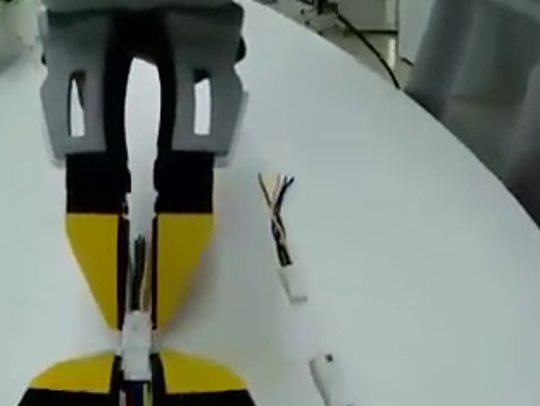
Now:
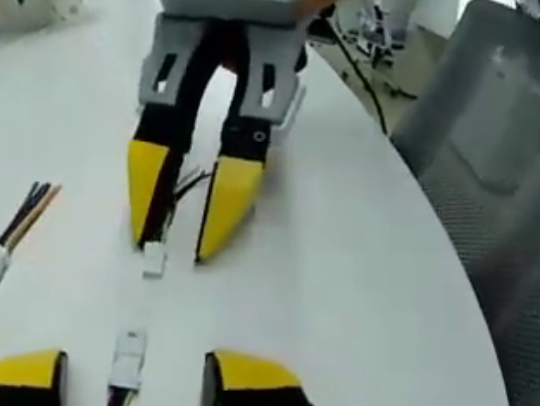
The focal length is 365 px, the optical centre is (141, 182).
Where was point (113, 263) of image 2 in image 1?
[257, 299]
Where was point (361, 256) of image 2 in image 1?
[441, 215]
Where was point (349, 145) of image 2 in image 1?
[379, 111]
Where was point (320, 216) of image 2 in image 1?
[395, 189]
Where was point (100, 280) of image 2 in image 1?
[256, 320]
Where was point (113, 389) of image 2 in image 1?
out of view
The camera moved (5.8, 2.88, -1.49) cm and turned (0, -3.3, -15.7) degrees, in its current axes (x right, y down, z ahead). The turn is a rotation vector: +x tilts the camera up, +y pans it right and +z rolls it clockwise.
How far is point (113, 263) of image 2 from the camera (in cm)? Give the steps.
Match in image 1: (257, 299)
Lens distortion: too large to triangulate
Depth by eye ≈ 16.5 cm
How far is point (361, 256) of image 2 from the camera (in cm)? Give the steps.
Match in image 1: (441, 215)
Lens distortion: too large to triangulate
Depth by eye ≈ 16.4 cm
